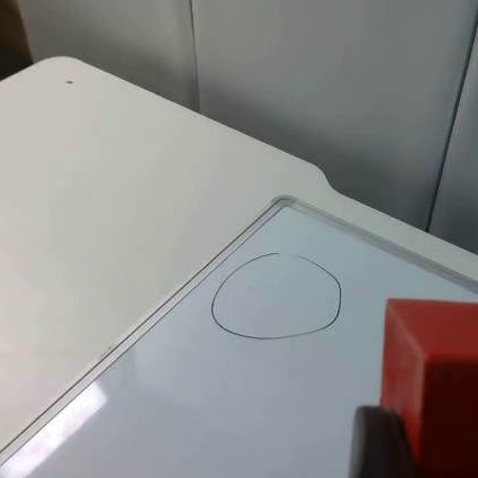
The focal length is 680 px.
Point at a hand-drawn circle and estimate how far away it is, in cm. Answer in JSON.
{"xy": [277, 297], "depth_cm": 71.9}
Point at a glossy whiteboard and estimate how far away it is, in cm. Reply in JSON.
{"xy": [217, 421], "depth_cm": 61.2}
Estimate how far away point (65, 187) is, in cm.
84.8
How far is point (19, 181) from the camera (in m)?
0.854
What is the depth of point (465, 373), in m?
0.095
